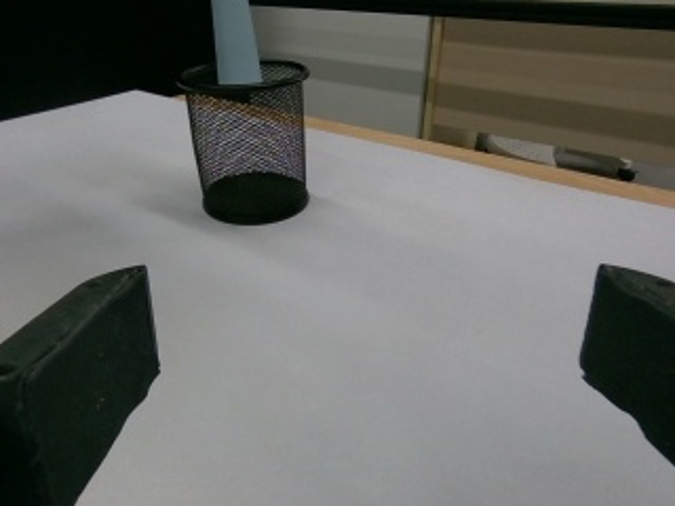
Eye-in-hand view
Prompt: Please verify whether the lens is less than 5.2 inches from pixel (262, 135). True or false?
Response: False

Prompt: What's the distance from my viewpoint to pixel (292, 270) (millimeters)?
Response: 283 millimeters

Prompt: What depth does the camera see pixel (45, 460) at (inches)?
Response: 2.4 inches

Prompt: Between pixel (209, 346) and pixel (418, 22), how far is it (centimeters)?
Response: 139.1 centimeters

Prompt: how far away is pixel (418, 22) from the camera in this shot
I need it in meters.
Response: 1.367 meters

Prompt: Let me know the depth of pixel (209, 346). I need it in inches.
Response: 8.9 inches

